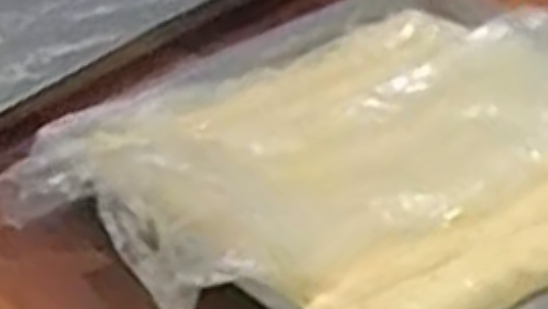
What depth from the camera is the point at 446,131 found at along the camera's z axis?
94.8 cm

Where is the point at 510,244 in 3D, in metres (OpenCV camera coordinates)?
(0.157, 0.060, 0.850)

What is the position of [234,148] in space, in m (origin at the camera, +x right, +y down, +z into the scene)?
(-0.029, -0.004, 0.929)

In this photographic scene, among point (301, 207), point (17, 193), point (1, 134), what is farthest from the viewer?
point (1, 134)

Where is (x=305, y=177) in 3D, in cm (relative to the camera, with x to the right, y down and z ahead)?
(2.2, 1.6, 89.1)

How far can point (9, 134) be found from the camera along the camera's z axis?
104.6 centimetres

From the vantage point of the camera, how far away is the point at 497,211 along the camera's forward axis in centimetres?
87.1

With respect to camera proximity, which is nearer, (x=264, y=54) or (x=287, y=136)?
(x=287, y=136)

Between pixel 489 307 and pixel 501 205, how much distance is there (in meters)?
0.09

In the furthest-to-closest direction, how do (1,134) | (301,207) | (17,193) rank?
(1,134) → (17,193) → (301,207)

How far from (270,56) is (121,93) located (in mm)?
135

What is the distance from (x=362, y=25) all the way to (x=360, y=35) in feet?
0.04

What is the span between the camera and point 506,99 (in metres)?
0.96

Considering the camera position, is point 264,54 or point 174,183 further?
point 264,54

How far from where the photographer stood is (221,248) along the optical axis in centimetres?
81.2

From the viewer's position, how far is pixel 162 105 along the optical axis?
1.01m

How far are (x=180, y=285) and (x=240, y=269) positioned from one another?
36 mm

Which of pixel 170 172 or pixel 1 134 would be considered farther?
pixel 1 134

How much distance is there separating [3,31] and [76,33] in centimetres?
7.0

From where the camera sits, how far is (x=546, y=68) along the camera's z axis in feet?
3.19

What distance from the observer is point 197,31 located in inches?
45.94

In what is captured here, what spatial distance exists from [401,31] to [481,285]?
0.34 m

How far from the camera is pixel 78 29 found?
1249 millimetres
